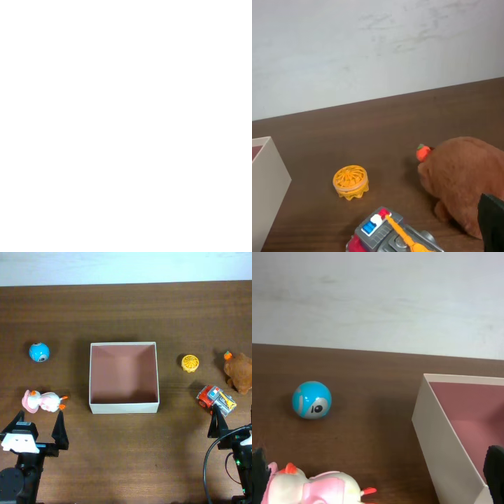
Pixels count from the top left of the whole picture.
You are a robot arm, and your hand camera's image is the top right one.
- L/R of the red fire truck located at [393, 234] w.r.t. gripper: Right.
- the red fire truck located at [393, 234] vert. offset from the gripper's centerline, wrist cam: 4 inches down.
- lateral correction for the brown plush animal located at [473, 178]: 5 inches right.
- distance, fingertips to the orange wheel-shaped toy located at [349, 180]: 9 inches.
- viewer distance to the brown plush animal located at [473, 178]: 9 inches.
